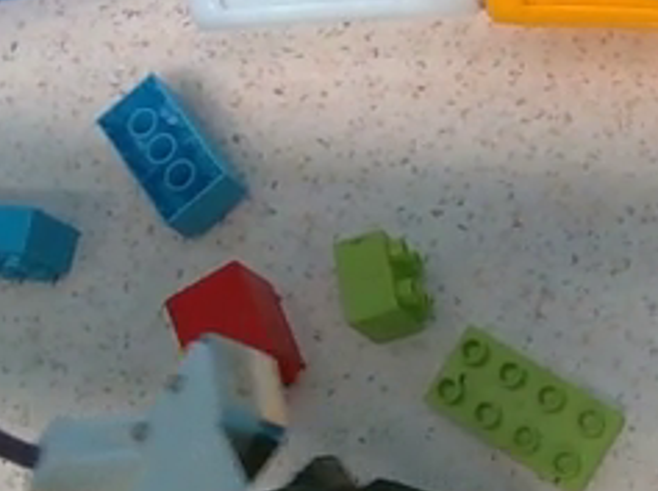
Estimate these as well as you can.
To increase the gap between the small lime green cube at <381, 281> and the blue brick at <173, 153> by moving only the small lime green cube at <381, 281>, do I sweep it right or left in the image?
right
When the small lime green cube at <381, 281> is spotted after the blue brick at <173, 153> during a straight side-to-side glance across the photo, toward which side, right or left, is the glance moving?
right
